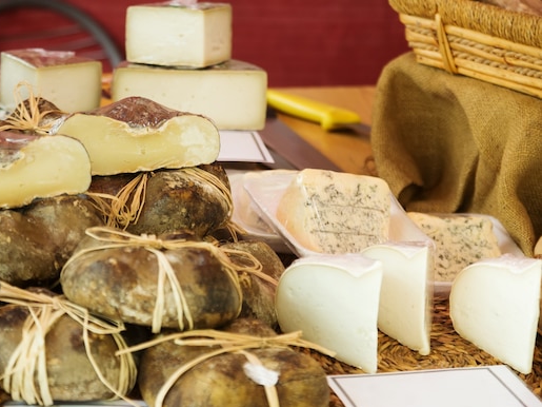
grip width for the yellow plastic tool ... 0.1 ft
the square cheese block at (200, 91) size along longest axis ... 0.6 ft
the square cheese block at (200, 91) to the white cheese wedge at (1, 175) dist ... 1.9 ft
